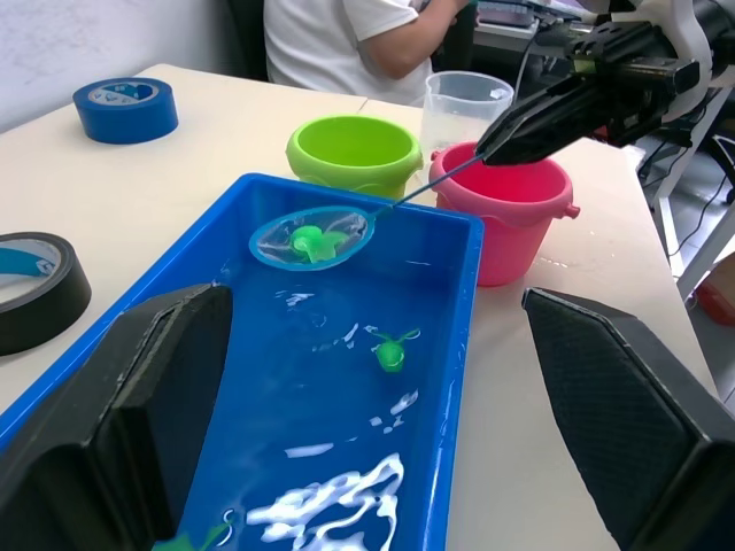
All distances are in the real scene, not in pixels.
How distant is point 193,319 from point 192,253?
23.1cm

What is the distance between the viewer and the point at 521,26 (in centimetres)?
116.0

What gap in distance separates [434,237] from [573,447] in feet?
0.837

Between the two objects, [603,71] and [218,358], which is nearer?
[218,358]

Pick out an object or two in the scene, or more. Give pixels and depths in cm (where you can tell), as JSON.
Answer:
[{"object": "pink bucket", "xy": [511, 206], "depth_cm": 31.0}, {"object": "clear cup", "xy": [462, 103]}, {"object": "lime green bucket", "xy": [353, 153], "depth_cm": 44.4}]

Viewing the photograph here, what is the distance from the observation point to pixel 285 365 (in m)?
0.291

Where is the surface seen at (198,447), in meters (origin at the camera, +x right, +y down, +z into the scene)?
(-0.027, 0.028, 0.075)

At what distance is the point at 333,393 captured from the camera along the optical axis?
275 mm

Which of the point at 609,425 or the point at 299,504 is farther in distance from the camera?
the point at 299,504

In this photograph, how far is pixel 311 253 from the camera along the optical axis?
1.013 ft

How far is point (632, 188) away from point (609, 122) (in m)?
0.383

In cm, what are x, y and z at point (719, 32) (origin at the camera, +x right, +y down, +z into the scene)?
(17.6, -12.1, 22.2)

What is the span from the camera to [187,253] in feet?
0.928

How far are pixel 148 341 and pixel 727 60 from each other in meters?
0.295

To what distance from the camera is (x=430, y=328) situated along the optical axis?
32.1cm

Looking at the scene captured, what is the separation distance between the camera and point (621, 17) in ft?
0.759

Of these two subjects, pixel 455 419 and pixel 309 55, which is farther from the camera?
pixel 309 55

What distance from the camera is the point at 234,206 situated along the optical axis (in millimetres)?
328
